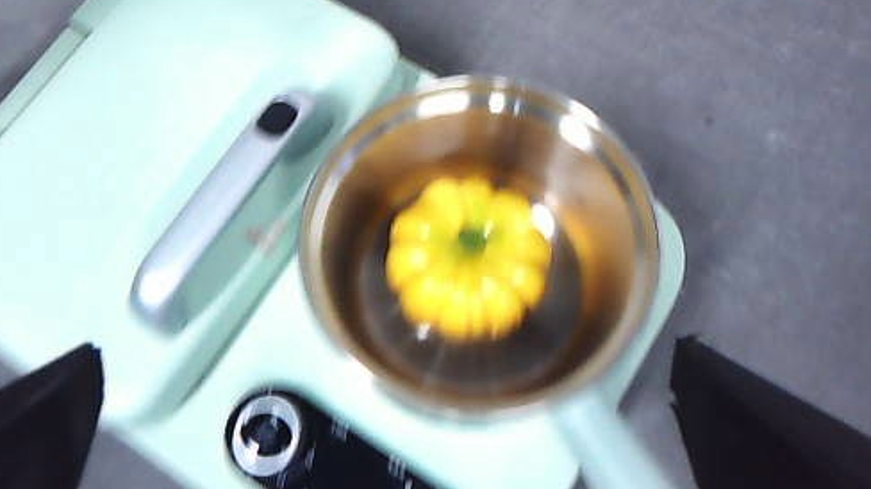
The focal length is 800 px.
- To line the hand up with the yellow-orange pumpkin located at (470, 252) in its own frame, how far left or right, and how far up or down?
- right by 3.8 centimetres, down by 9.6 centimetres
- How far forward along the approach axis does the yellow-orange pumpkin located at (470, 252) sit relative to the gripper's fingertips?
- 23.0 centimetres
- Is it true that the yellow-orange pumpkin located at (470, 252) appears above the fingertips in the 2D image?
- yes
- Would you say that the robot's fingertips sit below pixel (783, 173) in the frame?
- yes
